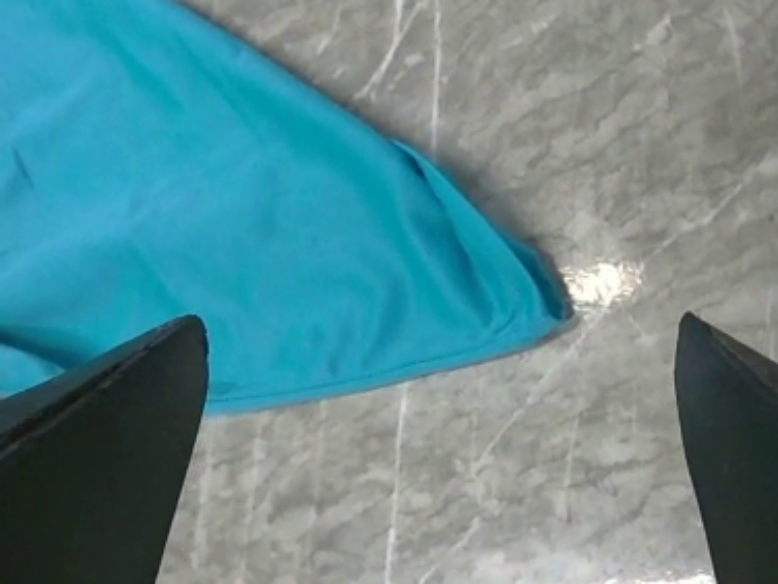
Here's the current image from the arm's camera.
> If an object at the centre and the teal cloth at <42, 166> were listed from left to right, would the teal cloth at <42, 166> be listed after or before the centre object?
before
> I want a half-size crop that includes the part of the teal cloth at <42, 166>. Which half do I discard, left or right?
right
